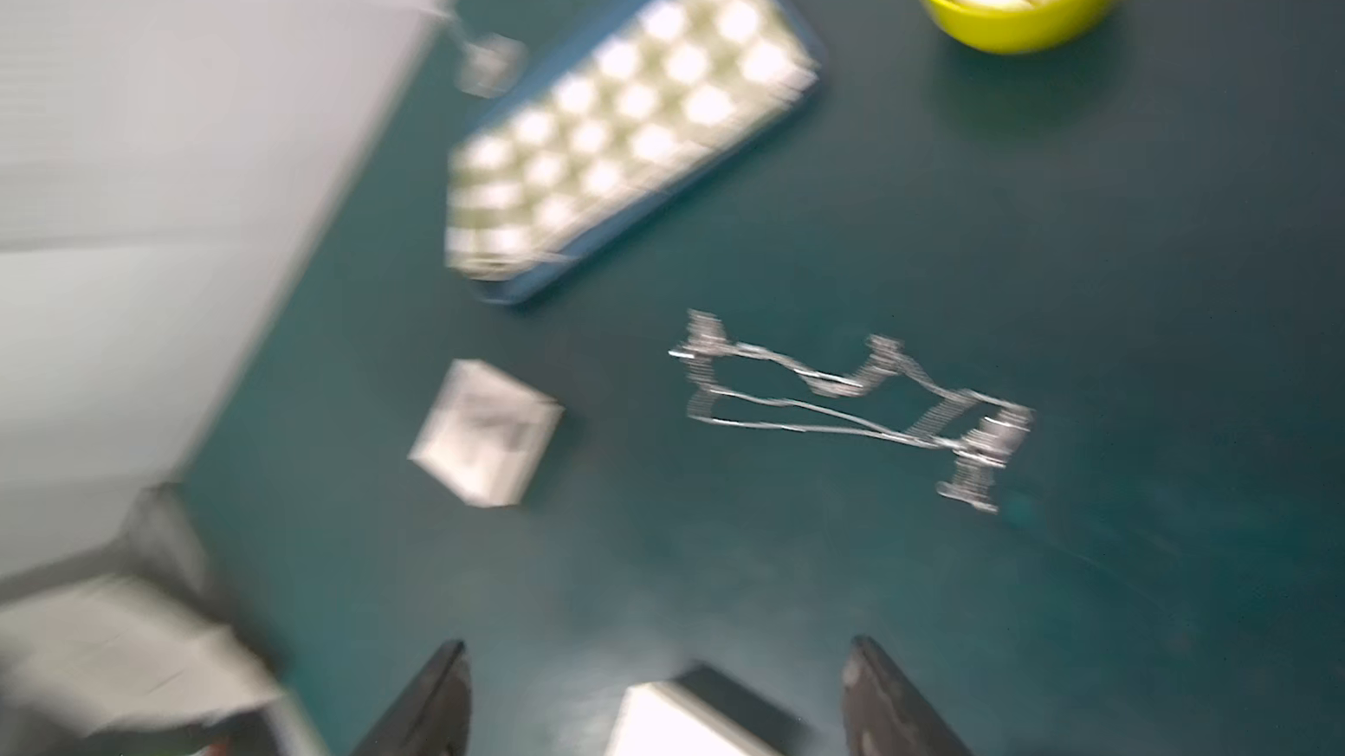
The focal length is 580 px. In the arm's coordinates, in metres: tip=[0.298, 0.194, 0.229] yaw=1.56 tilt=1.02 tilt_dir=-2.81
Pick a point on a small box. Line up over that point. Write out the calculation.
Small box: pixel (486, 429)
Where the gripper would land: (877, 669)
Gap right in the picture ≈ -0.223 m
Gap up in the picture ≈ 0.132 m
Picture right, in the arm's axes = (cos(yaw), sin(yaw)) = (cos(1.56), sin(1.56)) = (0.011, 1.000)
Picture up, in the arm's axes = (-sin(yaw), cos(yaw)) = (-1.000, 0.011)
Move = gap right × picture right + gap up × picture up = -0.223 × (0.011, 1.000) + 0.132 × (-1.000, 0.011) = (-0.134, -0.222) m
Target = tip + move = (0.298, 0.194) + (-0.134, -0.222) = (0.164, -0.028) m
Distance to move = √((-0.134)² + (-0.222)²) = 0.259 m
Already lined up (within 0.02 m)? 0.259 ≥ 0.02, so no
